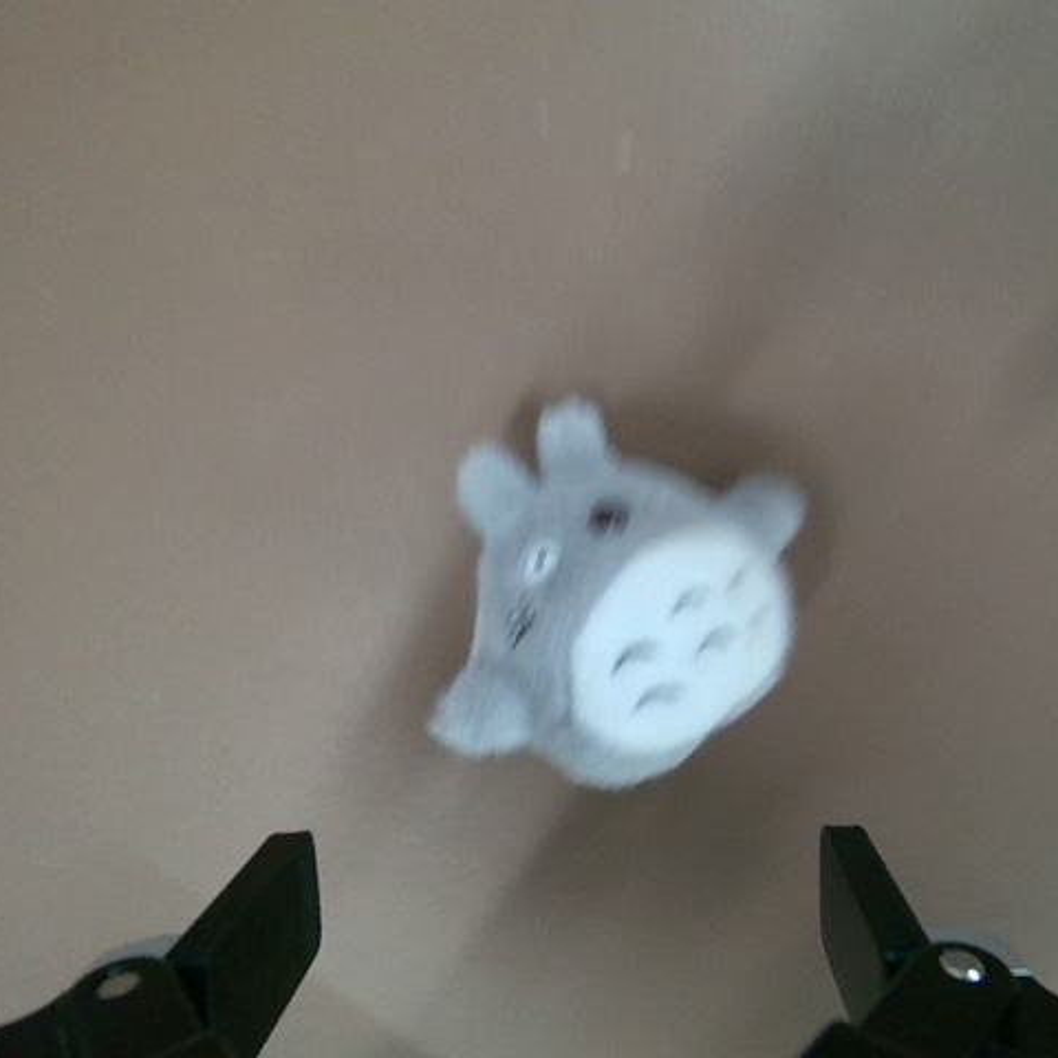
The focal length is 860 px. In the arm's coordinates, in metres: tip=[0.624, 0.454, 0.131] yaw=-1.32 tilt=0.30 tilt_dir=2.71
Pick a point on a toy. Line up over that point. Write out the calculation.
Toy: pixel (627, 620)
Spot straight below the gripper: (612, 724)
Gap right in the picture: about 0.002 m
Gap up in the picture: about 0.024 m
Picture right, in the arm's axes = (cos(yaw), sin(yaw)) = (cos(-1.32), sin(-1.32)) = (0.248, -0.969)
Picture up, in the arm's axes = (-sin(yaw), cos(yaw)) = (0.969, 0.248)
Move = gap right * picture right + gap up * picture up = 0.002 * (0.248, -0.969) + 0.024 * (0.969, 0.248) = (0.024, 0.004) m
New position = tip + move = (0.624, 0.454) + (0.024, 0.004) = (0.648, 0.458) m
Distance to move = sqrt(0.024^2 + 0.004^2) = 0.024 m
Lined up before moving (within 0.02 m)? 0.024 >= 0.02, so no
